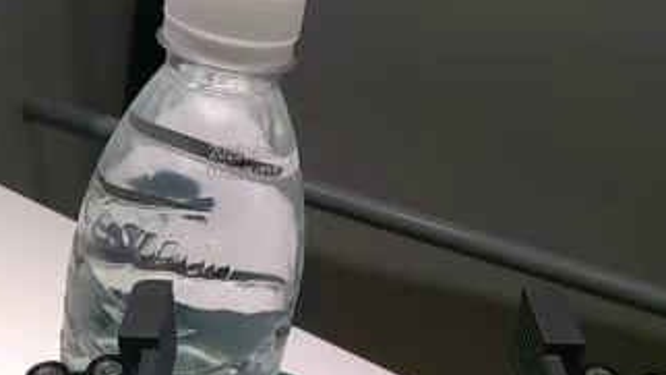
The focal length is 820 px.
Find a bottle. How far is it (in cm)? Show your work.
Pixel: (195, 247)
Opposite edges: (86, 197), (302, 246)
Apparent size = √((302 − 86)² + (246 − 197)²) = 221 px
Actual size ≈ 5.4 cm
Distance from the camera = focal length × actual size / apparent size = 820 × 5.4 / 221 = 20.0 cm
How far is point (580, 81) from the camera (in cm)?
77.9
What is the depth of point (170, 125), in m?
0.184
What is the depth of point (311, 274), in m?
0.971
